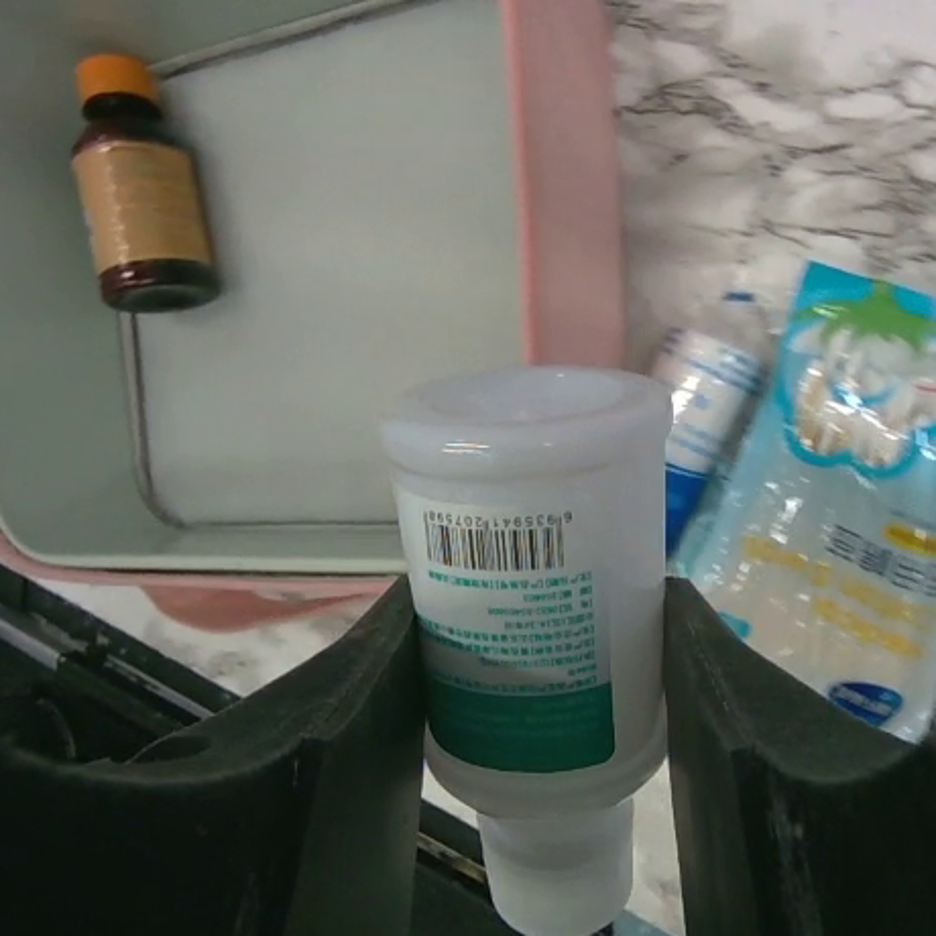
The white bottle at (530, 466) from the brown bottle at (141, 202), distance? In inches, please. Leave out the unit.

11.7

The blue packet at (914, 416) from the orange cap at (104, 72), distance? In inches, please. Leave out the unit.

13.5

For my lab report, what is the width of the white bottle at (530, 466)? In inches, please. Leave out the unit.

1.4

